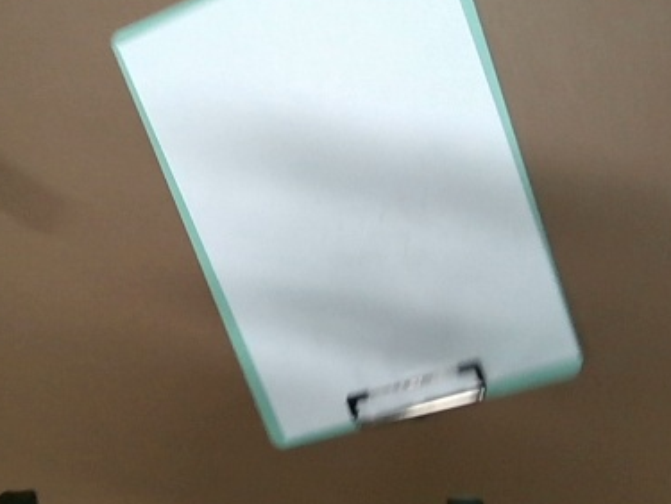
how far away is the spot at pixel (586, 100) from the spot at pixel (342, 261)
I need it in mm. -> 179 mm
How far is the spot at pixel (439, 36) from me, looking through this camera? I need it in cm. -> 42.2 cm
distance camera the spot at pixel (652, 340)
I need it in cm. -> 45.2 cm
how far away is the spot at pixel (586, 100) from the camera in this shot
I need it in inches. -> 16.6 in
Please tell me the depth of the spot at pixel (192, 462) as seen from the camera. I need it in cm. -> 51.8 cm
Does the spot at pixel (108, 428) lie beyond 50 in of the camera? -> no
